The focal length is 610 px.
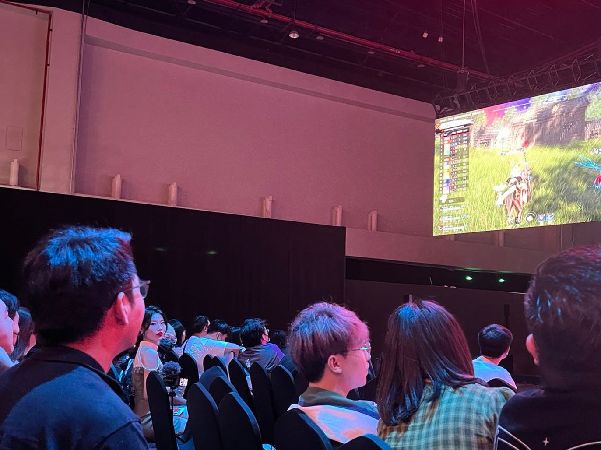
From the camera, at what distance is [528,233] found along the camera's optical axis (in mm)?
12360

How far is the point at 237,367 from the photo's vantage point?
203 inches

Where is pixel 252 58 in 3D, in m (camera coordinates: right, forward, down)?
(-0.78, 10.37, -2.73)

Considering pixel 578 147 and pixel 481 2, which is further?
pixel 481 2

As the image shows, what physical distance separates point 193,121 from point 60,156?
2183mm

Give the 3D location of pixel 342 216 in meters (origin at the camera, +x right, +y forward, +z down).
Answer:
(0.75, 10.88, -0.14)

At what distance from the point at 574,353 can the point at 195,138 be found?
9.10m

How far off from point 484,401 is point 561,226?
38.5ft

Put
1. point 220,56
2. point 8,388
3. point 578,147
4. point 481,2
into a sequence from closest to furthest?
point 8,388
point 578,147
point 481,2
point 220,56

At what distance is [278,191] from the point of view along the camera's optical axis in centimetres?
1044

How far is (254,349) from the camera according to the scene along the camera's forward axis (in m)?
5.66

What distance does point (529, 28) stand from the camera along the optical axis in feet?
29.4

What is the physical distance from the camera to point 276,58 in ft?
34.6

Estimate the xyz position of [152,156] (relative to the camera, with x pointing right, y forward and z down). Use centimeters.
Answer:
(-224, 945, -103)

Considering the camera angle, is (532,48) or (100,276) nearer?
(100,276)

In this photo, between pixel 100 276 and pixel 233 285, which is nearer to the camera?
pixel 100 276

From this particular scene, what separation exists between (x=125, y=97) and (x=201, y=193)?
1.78 meters

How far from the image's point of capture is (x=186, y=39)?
32.3 ft

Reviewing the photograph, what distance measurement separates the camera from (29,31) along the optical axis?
8812 millimetres

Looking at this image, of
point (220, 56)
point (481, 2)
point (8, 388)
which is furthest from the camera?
point (220, 56)

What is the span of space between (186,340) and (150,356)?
435cm

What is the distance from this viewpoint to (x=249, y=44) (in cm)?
1035

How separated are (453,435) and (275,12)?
8.22 m
